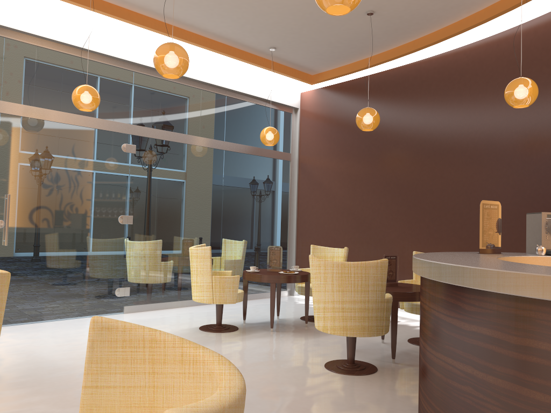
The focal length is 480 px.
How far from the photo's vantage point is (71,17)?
607 cm

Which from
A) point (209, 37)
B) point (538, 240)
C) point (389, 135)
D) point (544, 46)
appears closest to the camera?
point (538, 240)

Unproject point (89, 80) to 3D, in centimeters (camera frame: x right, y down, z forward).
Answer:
(-246, -166, 630)

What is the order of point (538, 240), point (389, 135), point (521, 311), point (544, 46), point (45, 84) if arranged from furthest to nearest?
point (389, 135) > point (45, 84) > point (544, 46) > point (538, 240) > point (521, 311)

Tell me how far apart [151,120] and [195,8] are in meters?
1.72

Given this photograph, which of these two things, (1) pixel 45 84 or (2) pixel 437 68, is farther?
(2) pixel 437 68

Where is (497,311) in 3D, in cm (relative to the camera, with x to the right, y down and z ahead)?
(99, 47, 213)

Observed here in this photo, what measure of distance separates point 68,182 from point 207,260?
2.18 metres

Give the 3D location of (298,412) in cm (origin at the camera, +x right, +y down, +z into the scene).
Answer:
(16, 140, 325)

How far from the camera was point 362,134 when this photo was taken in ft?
25.8

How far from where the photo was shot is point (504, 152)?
588 cm

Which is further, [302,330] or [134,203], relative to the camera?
[134,203]

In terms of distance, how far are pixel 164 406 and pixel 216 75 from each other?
278 inches

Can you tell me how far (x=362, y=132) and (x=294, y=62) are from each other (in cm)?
163

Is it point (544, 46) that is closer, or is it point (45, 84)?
point (544, 46)

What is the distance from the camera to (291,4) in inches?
231

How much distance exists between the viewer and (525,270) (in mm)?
2065

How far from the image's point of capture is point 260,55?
7.65 m

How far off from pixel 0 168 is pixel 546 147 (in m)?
6.28

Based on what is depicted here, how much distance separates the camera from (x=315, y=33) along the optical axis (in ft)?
22.1

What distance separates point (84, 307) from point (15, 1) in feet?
12.6

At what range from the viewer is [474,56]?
249 inches

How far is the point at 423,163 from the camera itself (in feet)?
22.8
